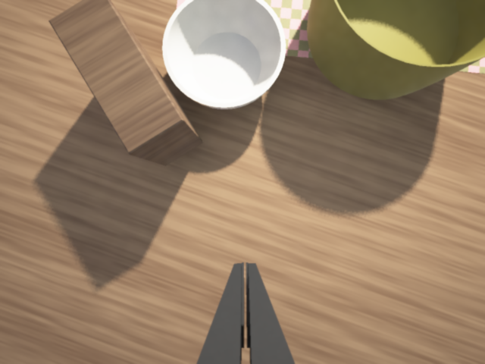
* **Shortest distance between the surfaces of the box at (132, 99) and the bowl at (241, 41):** 0.006 metres
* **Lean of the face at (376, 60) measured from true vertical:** 0°
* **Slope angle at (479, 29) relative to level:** 86°
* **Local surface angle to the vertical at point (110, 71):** 90°
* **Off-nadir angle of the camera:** 2°
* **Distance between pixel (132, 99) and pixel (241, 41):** 0.105 metres
